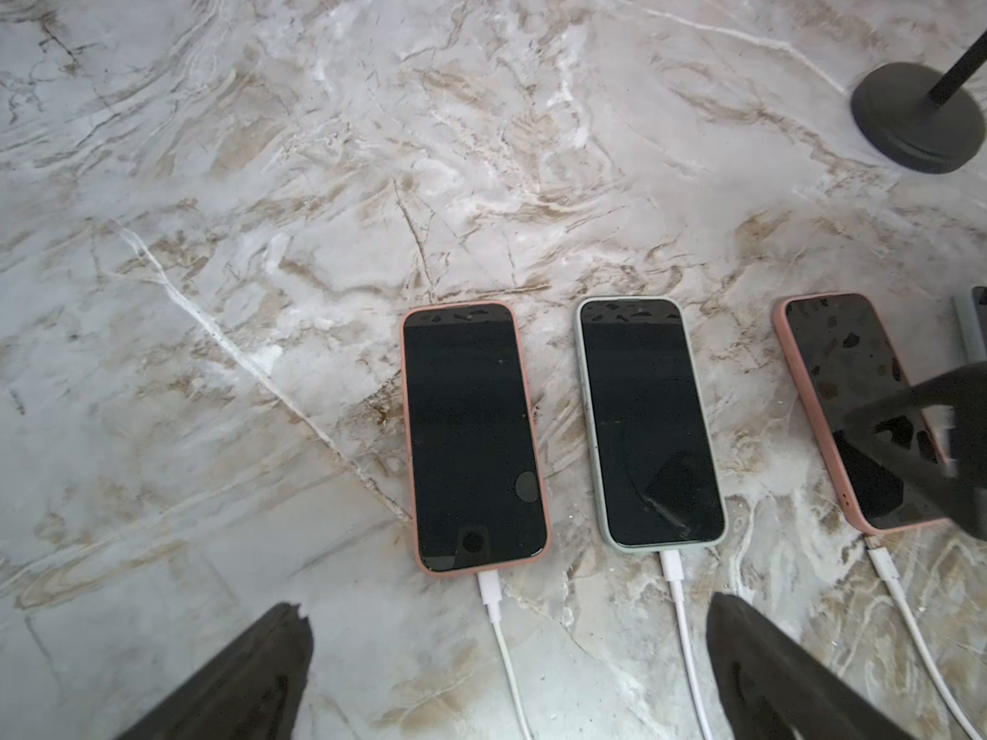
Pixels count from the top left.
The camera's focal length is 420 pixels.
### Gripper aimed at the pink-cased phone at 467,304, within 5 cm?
Yes.

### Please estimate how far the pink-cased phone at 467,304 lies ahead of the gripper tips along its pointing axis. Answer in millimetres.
The pink-cased phone at 467,304: 195 mm.

